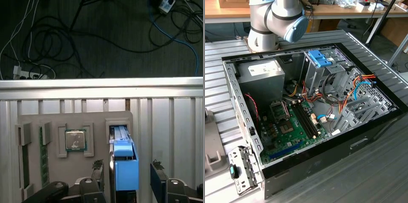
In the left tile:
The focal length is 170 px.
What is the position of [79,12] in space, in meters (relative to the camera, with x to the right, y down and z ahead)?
(-0.138, -0.559, 1.057)

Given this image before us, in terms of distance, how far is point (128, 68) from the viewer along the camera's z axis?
1.121 m

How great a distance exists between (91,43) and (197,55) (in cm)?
72.6

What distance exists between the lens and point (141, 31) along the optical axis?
1.115 meters

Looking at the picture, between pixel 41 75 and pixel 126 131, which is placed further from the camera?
pixel 41 75

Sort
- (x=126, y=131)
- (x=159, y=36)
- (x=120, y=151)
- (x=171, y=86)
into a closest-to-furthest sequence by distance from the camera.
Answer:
(x=120, y=151) < (x=126, y=131) < (x=171, y=86) < (x=159, y=36)

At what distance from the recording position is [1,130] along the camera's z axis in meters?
0.317

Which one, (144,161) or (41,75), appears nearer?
(144,161)

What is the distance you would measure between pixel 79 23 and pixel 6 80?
96.3cm

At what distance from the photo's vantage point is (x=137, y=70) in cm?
111.8

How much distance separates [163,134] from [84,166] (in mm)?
153

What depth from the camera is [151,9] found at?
3.632 ft

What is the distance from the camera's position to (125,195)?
14.8 centimetres

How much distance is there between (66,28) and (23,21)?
0.307m

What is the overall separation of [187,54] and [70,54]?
797 millimetres

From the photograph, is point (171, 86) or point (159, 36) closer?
point (171, 86)

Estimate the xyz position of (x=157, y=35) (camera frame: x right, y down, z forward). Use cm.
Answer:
(38.2, -44.4, 110.8)

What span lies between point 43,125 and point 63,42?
39.15 inches

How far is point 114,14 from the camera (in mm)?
1125

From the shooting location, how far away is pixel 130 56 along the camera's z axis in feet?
3.676

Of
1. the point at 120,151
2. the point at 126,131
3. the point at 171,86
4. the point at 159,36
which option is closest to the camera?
the point at 120,151

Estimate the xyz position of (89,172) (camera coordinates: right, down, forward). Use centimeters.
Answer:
(-2.1, 12.8, 30.0)

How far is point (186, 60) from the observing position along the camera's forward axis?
1.095 m
